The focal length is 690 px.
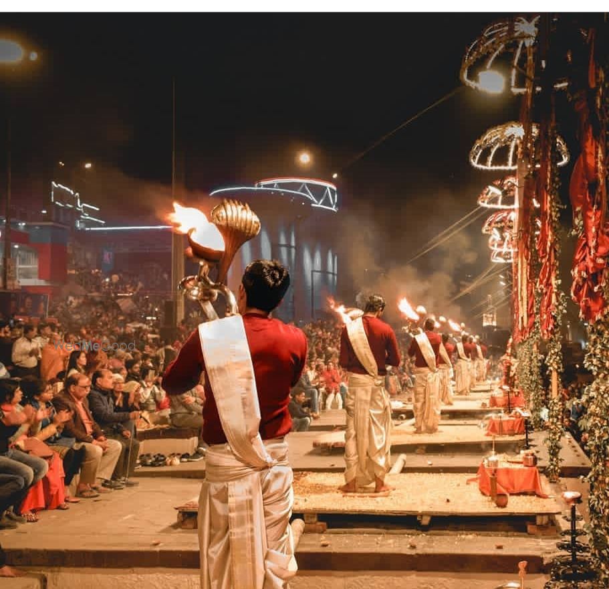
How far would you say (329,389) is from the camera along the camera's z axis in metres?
18.7

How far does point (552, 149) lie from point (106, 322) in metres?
19.8

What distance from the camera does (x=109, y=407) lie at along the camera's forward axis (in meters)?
9.52

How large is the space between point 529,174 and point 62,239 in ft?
120

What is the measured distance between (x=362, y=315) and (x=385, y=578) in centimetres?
300

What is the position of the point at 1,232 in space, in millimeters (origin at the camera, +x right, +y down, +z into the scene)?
(-16672, -3404, 38031)

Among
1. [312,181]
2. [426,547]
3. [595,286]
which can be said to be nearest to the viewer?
[595,286]

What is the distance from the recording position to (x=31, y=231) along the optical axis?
4197 cm

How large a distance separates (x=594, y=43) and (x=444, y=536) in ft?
15.1

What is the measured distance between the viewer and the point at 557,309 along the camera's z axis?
8.88m

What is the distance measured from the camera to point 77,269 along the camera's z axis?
4266cm

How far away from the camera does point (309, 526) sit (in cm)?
703

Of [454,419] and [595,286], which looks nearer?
[595,286]

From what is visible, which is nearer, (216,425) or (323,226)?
(216,425)

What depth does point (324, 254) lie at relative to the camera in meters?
48.0

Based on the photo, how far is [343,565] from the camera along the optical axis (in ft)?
20.2

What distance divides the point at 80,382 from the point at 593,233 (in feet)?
21.0

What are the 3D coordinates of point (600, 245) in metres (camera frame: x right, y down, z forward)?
(2.19, -0.36, 5.10)

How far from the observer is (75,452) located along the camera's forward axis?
28.4ft

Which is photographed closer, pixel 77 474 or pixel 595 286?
pixel 595 286

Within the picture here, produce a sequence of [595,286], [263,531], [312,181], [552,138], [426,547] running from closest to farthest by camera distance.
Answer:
[263,531] < [595,286] < [426,547] < [552,138] < [312,181]

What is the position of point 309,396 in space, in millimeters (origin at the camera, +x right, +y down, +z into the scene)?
(127, 2412, 16344)

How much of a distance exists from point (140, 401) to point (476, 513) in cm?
691
